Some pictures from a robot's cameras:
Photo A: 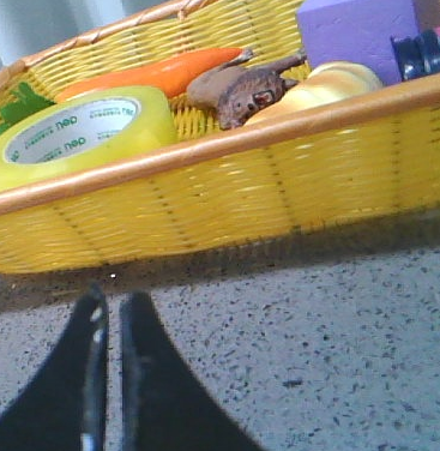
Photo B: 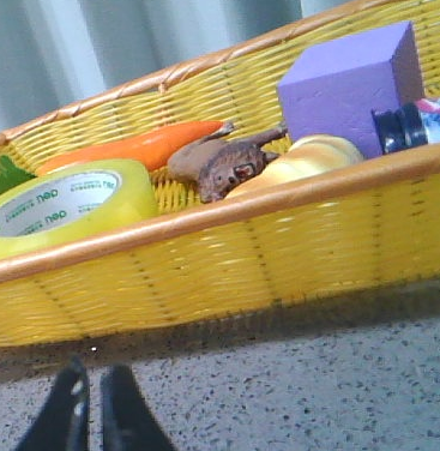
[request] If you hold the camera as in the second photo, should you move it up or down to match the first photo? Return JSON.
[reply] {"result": "down"}
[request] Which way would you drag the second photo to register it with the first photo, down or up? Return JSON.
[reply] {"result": "up"}
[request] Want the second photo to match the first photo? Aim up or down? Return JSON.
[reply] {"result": "down"}
